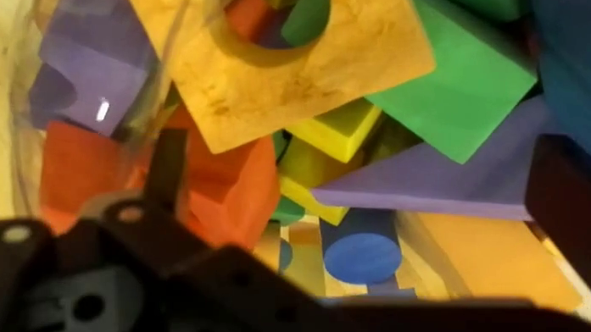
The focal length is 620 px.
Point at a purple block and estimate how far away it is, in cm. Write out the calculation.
Position in the image: (95, 46)
Endpoints: (47, 31), (147, 77)
Size in the image = √((147 - 47)² + (77 - 31)²) = 110 px
Physical size ≈ 3.7 cm
Depth = focal length × physical size / size in the image = 620 × 3.7 / 110 = 20.9 cm
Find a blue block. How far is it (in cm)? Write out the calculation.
Position in the image: (362, 253)
Endpoints: (323, 254), (396, 239)
Size in the image = √((396 - 323)² + (254 - 239)²) = 75 px
Physical size ≈ 3.5 cm
Depth = focal length × physical size / size in the image = 620 × 3.5 / 75 = 28.9 cm
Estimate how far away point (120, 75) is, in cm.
21.6
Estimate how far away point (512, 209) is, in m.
0.24
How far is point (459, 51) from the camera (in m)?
0.19
